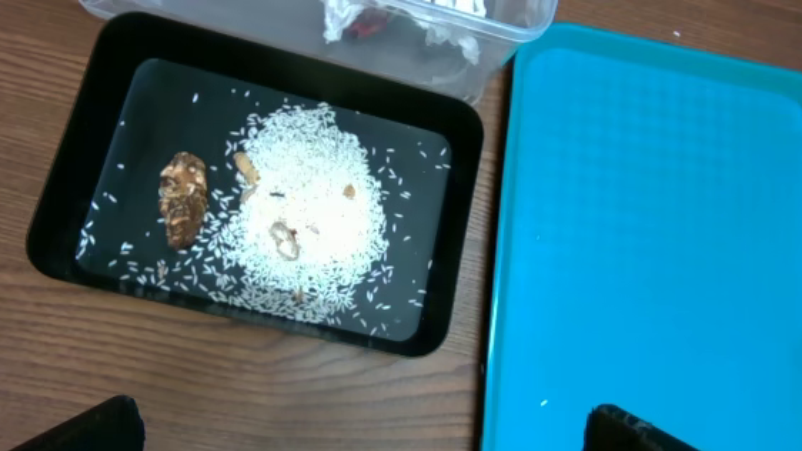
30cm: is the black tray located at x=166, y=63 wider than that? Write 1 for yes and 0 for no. 0
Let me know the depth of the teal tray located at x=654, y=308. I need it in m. Roughly 0.369m
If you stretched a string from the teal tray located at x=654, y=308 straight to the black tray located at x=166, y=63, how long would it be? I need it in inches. Roughly 16.7in
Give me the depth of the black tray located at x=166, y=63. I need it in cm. Roughly 34.3cm
